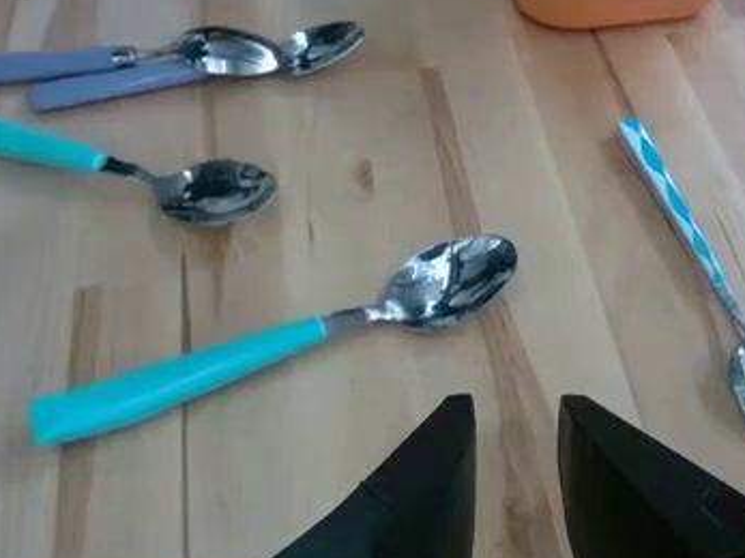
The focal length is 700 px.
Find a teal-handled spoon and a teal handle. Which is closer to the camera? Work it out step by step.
Teal-handled spoon: at (451, 277), depth ~ 28.7 cm
Teal handle: at (104, 406), depth ~ 25.3 cm
Comparison: 25.3 < 28.7
Closer to the camera: teal handle
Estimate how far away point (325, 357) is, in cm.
28.3
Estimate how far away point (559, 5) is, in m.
0.37
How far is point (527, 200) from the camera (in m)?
0.33
